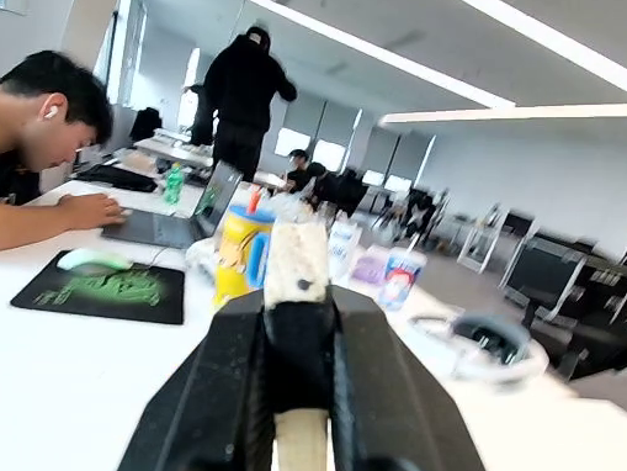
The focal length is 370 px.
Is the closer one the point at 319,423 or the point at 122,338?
the point at 319,423

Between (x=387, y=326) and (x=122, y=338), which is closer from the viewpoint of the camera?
(x=387, y=326)

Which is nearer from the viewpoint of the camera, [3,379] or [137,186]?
[3,379]

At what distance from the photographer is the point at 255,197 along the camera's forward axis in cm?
61.6

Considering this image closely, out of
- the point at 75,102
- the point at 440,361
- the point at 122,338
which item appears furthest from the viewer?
the point at 75,102

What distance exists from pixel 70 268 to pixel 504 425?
78.1cm

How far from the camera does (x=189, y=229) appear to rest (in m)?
1.126

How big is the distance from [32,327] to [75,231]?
0.453 m

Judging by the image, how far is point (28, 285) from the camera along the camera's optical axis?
57.2 cm

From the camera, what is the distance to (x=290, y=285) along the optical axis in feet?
0.236

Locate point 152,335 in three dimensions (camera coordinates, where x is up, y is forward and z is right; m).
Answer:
(-0.151, 0.538, -0.243)

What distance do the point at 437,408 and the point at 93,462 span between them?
0.379 meters

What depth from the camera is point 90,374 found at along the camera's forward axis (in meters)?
0.421

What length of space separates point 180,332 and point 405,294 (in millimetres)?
584

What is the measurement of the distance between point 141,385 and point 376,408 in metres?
0.457

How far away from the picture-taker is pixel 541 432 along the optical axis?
0.588m

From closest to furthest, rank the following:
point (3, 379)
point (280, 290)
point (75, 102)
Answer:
point (280, 290) < point (3, 379) < point (75, 102)

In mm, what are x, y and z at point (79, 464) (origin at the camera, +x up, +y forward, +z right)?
(-204, 307, -209)

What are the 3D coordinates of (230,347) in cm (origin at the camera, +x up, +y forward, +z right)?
(-2.1, 6.6, -1.5)

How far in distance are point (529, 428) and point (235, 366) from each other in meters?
0.697

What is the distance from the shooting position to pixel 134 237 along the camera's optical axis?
0.928m

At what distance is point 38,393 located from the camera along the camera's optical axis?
369 millimetres

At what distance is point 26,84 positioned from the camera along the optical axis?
839 millimetres
